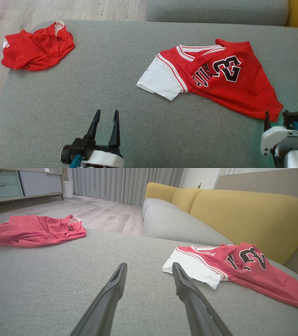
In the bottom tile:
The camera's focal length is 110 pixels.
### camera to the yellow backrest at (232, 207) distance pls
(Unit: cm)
The distance from the camera to the yellow backrest at (232, 207) is 84.1 cm.

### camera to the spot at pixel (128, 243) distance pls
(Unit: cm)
The distance from the camera to the spot at pixel (128, 243) is 35.0 cm.

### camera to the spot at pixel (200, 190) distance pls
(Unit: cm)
The distance from the camera to the spot at pixel (200, 190) is 149.8 cm.

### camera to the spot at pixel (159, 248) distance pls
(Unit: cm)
The distance from the camera to the spot at pixel (159, 248) is 35.4 cm.

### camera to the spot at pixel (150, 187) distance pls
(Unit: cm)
The distance from the camera to the spot at pixel (150, 187) is 252.1 cm.

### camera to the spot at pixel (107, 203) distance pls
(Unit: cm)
The distance from the camera to the spot at pixel (107, 203) is 292.4 cm.

